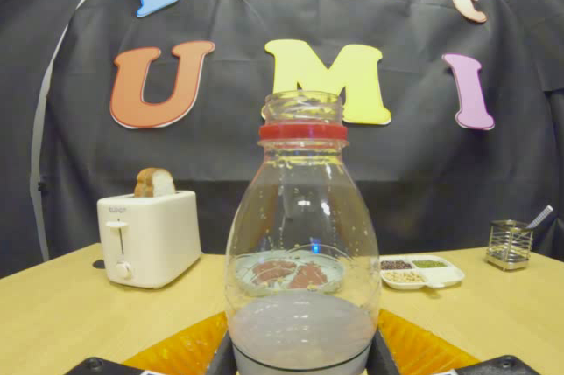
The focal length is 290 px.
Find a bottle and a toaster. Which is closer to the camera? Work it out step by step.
Bottle: pixel (302, 245), depth ≈ 9.2 cm
Toaster: pixel (146, 225), depth ≈ 37.2 cm
Compare the depths: 9.2 < 37.2
Closer: bottle
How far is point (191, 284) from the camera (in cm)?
41.5
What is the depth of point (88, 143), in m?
0.610
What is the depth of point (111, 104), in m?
0.617
